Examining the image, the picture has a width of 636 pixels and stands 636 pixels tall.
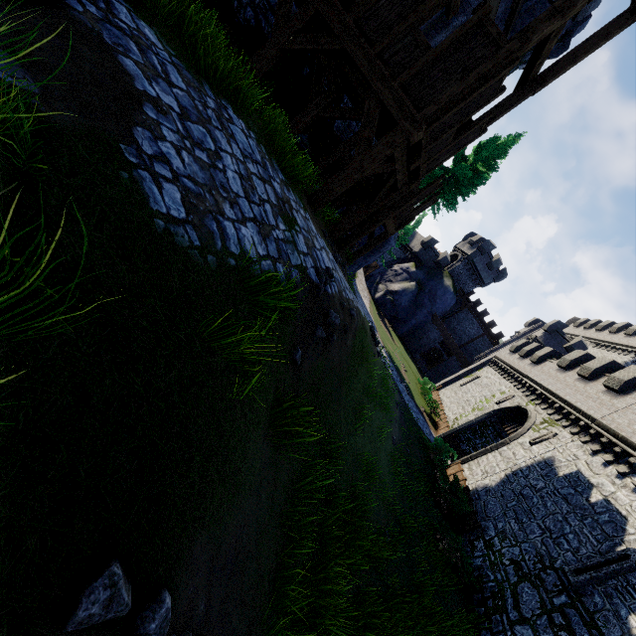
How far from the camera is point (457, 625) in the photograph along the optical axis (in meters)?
9.44

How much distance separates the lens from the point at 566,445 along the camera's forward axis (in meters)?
16.5

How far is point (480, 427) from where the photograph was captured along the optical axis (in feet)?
80.9

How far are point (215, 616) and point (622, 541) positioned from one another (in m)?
14.7

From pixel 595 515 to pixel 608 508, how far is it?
0.54 m

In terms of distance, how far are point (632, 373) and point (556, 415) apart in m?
4.46

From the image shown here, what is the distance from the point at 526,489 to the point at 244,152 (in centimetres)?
1874

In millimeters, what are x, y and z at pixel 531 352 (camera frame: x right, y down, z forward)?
(19732, 3174, 29438)

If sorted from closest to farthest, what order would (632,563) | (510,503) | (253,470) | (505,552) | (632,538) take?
(253,470), (632,563), (632,538), (505,552), (510,503)

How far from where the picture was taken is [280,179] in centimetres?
549

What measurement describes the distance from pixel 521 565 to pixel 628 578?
127 inches

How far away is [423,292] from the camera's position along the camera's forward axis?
44344 millimetres

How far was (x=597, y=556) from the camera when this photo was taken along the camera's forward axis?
10711 millimetres

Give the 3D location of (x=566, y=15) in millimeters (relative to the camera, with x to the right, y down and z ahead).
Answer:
(4908, -5966, 6270)

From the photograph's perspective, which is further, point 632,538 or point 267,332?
point 632,538

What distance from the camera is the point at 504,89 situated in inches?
297

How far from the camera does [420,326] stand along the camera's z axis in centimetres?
4466

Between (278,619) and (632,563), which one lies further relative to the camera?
(632,563)

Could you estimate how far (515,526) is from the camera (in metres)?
13.7

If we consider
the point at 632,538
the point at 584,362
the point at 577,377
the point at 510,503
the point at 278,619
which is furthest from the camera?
the point at 584,362

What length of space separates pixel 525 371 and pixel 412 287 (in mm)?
19087

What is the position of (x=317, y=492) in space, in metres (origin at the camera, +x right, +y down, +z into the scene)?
(-0.01, 2.83, 5.16)

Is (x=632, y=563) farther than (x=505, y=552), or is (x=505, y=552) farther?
(x=505, y=552)
